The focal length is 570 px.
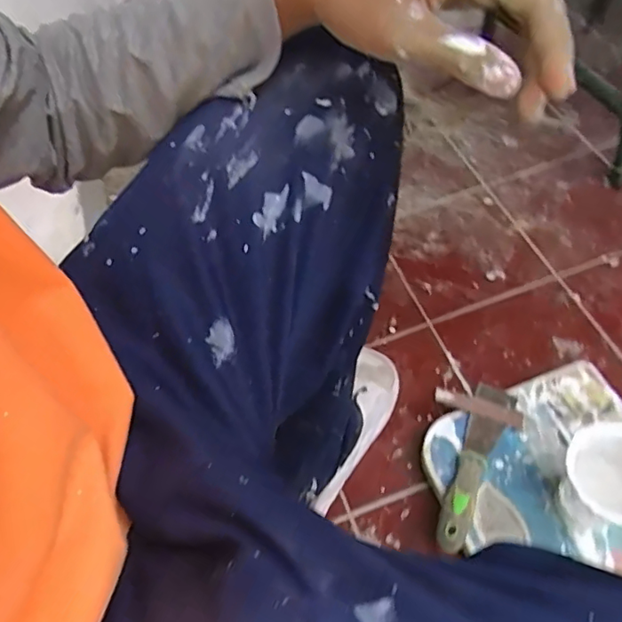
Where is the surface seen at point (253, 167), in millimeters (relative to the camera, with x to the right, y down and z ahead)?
(-35, -89, 351)

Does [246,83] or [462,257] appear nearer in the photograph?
[246,83]

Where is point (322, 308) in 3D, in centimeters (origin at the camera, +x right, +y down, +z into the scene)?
(0.8, -0.2, 39.5)

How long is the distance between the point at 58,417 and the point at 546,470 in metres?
0.542

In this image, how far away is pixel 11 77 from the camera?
32.4cm

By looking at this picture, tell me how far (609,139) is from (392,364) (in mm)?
618

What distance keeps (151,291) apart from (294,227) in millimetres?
96

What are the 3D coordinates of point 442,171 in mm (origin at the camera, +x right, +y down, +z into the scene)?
(225, -238, 972)

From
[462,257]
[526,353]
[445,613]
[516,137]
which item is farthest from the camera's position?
[516,137]

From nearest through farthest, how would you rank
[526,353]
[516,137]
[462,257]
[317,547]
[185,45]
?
[317,547], [185,45], [526,353], [462,257], [516,137]

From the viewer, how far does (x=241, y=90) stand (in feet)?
1.132

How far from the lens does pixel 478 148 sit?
41.61 inches

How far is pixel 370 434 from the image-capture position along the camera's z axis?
683 millimetres

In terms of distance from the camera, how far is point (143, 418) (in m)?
0.312

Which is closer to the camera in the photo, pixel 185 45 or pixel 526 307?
pixel 185 45

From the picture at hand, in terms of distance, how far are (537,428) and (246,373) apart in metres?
0.449

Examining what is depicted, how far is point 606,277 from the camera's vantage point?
2.713 feet

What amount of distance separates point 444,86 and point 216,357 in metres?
0.914

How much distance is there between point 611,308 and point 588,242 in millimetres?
113

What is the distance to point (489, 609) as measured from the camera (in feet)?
0.773

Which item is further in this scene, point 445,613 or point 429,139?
point 429,139

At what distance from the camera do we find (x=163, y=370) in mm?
332

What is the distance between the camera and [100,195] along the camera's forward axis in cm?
100.9
